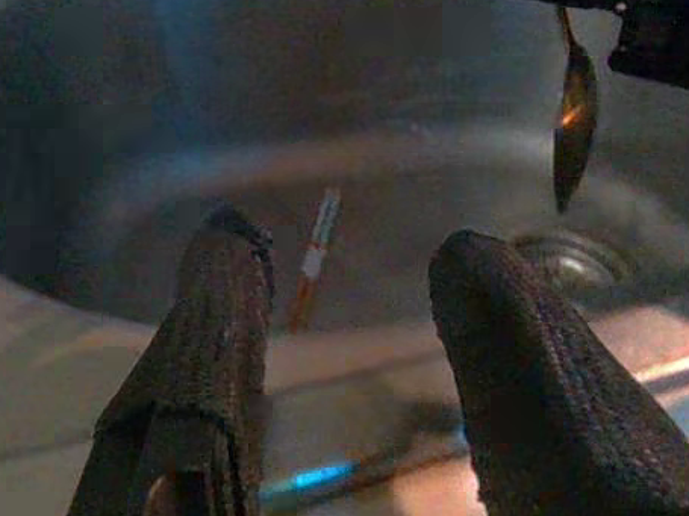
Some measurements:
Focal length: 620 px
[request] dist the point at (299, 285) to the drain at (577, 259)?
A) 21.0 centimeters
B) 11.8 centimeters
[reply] A) 21.0 centimeters
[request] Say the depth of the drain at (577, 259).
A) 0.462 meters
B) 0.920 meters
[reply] A) 0.462 meters
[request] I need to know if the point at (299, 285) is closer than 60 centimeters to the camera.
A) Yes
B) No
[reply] A) Yes
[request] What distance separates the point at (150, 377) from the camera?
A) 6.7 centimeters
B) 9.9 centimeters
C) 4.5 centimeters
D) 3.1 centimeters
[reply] A) 6.7 centimeters
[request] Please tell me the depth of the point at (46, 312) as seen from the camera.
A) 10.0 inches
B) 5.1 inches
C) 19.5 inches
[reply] B) 5.1 inches
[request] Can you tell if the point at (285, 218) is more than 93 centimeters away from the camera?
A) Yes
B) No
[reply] B) No
